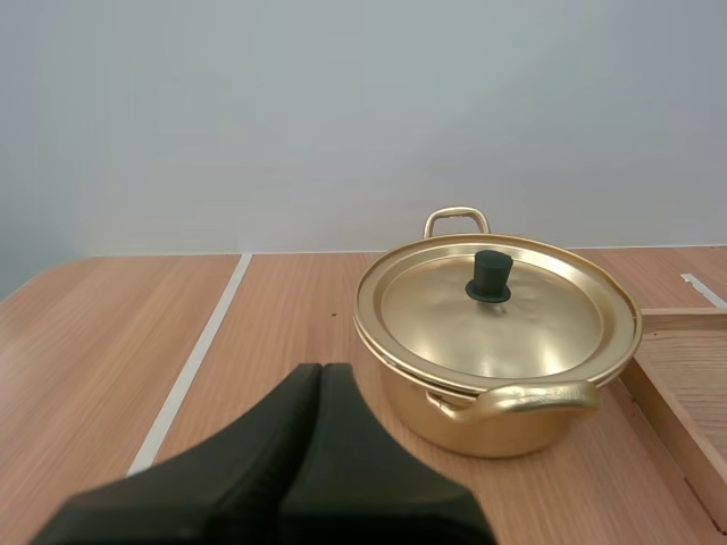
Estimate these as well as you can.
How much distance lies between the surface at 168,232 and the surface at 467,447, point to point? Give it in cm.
38.8 cm

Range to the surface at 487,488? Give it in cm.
24.3 cm

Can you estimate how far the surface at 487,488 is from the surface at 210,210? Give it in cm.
37.4 cm

